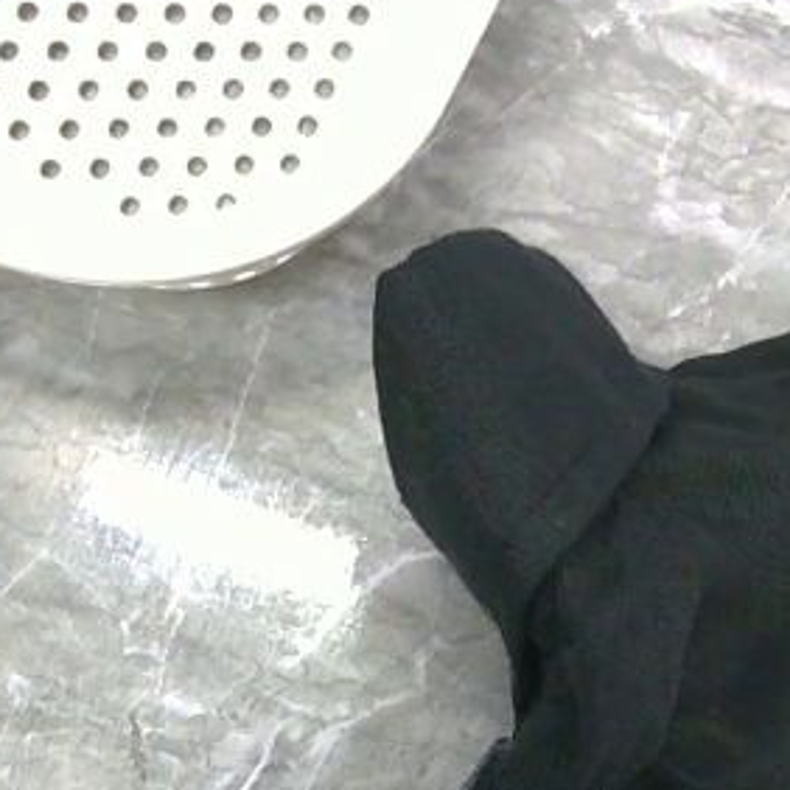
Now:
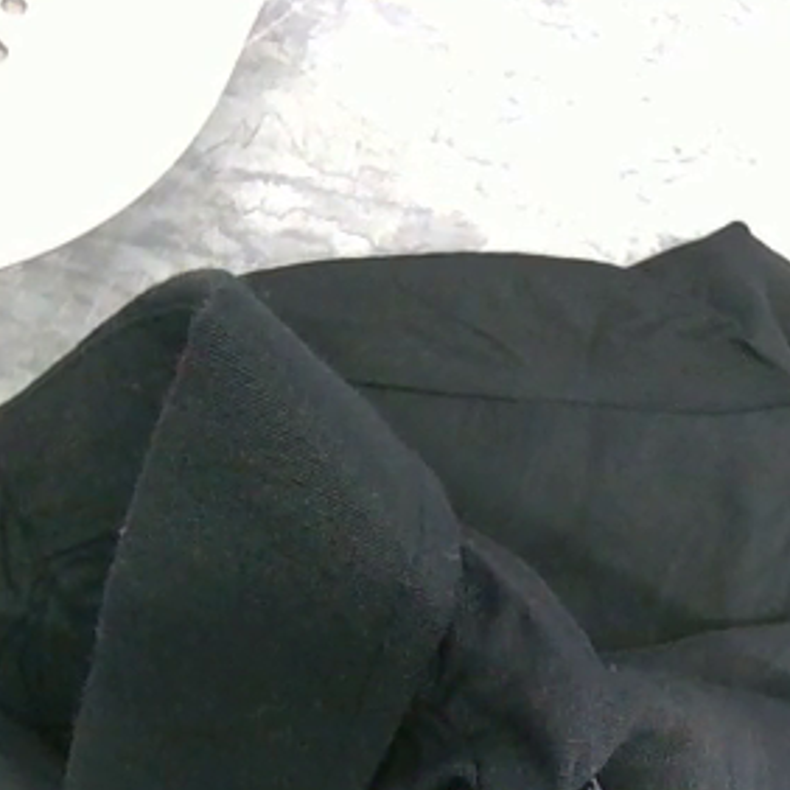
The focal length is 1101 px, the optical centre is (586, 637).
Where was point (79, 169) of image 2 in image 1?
[323, 182]
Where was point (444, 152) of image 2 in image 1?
[693, 184]
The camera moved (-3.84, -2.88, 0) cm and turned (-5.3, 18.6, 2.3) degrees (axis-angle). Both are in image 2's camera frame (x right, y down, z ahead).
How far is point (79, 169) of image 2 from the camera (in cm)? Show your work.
Match in image 1: (323, 182)
Lens distortion: small
Corrected for the turn = (323, 182) rotated by (5.3, -18.6, -2.3) degrees = (-154, -5)
Parallax in x = -154 - 79 = -233 px
Pixels from centre = -154 - 586 = -740 px
Depth = (focal length * move right - pixels from centre * move ahead) / parallax = (1101 * (-3.84) - (-740) * 0) / (-233) = (-4227.84 - 0) / (-233) = -4227.84 / (-233) = 18.1 cm
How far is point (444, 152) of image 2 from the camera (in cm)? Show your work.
Match in image 1: (693, 184)
Lens distortion: small
Corrected for the turn = (693, 184) rotated by (5.3, -18.6, -2.3) degrees = (305, 49)
Parallax in x = 305 - 444 = -139 px
Pixels from centre = 305 - 586 = -281 px
Depth = (focal length * move right - pixels from centre * move ahead) / parallax = (1101 * (-3.84) - (-281) * 0) / (-139) = (-4227.84 - 0) / (-139) = -4227.84 / (-139) = 30.4 cm
